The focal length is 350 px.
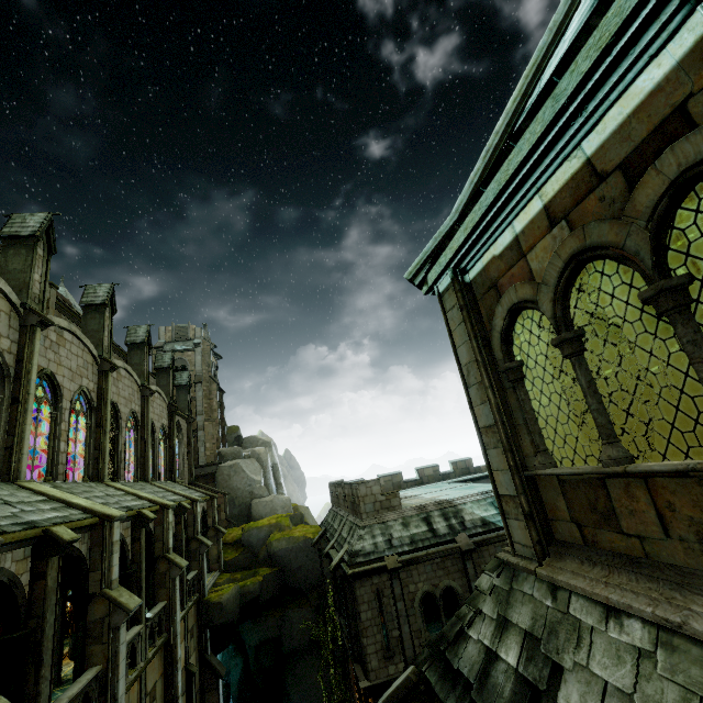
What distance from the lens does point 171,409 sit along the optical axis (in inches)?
1188

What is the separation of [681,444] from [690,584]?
3416mm

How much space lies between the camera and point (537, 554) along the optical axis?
395 centimetres

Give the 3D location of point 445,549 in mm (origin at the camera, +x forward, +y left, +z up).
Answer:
(16891, -4513, -9527)

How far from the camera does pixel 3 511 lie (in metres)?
9.12

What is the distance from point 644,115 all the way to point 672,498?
2.85 meters

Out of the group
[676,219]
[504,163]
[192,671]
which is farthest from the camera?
[192,671]

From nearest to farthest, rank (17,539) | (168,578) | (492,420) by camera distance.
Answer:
(492,420), (17,539), (168,578)

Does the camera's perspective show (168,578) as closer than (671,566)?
No

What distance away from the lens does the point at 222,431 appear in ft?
143

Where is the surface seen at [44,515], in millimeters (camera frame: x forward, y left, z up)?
(9977, 8714, -4661)

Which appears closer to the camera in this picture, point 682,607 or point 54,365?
point 682,607

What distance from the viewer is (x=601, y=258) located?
3082 millimetres

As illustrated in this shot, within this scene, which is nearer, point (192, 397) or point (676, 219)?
point (676, 219)

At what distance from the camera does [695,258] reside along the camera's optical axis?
596cm

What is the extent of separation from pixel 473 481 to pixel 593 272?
30.9 metres

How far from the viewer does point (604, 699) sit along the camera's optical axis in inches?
106

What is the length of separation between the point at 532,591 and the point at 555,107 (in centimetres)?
480

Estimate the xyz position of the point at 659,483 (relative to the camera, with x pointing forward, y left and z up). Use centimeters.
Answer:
(275, -241, -104)

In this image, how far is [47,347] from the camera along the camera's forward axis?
15.0 m

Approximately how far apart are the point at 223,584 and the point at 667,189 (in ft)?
101

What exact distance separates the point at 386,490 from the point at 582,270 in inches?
1267

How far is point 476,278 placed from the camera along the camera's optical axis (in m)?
4.82
